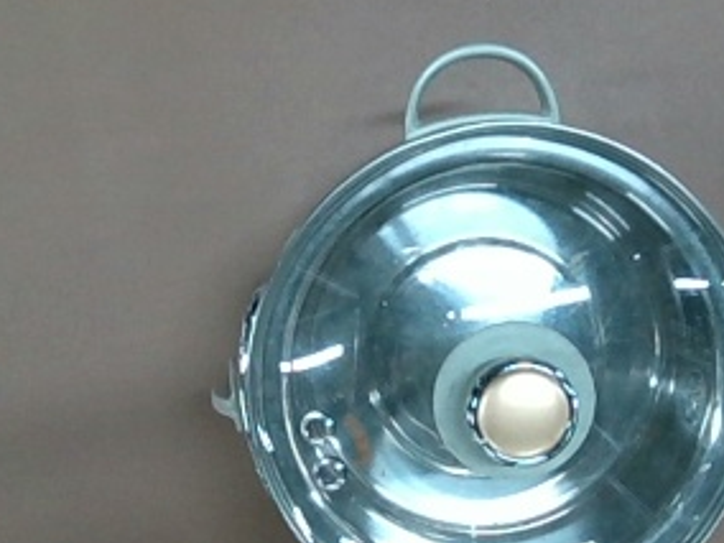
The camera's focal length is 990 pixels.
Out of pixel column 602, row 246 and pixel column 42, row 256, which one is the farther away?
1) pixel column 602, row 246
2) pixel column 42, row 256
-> 2
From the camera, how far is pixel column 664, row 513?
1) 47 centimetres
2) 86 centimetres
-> 1
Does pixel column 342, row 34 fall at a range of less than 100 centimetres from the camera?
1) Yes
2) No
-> 1
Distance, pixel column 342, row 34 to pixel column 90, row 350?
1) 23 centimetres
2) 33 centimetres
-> 1
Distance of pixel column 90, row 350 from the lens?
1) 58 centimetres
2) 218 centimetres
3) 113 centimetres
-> 1
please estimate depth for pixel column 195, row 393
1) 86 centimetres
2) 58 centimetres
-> 2
